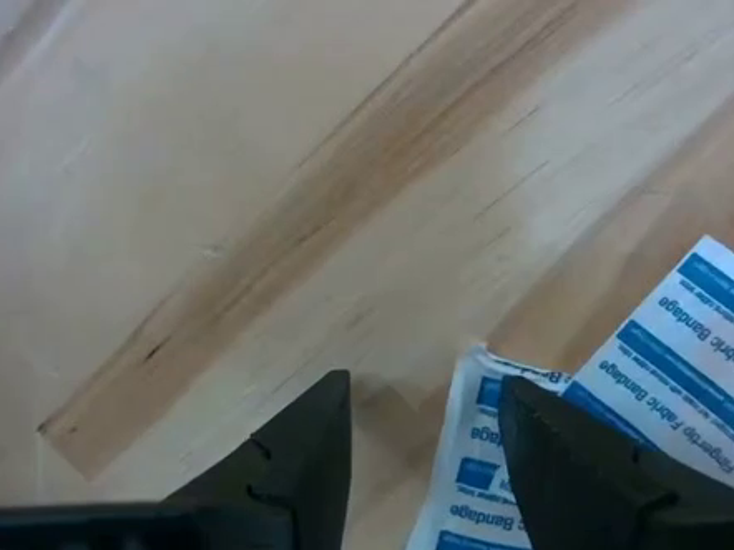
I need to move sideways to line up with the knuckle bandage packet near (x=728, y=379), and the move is 5.0 cm to the right.
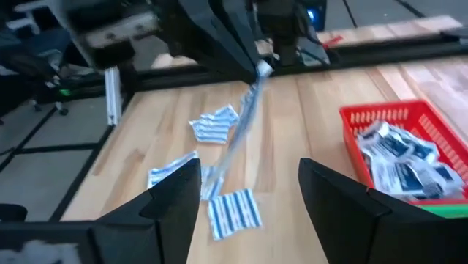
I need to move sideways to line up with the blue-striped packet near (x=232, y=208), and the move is 1.1 cm to the left.
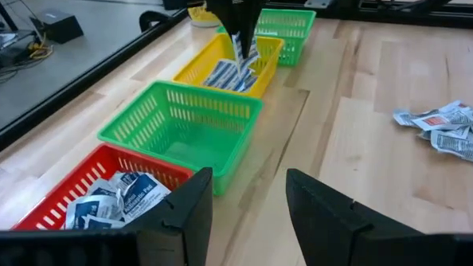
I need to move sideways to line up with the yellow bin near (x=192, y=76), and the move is 6.2 cm to the left.
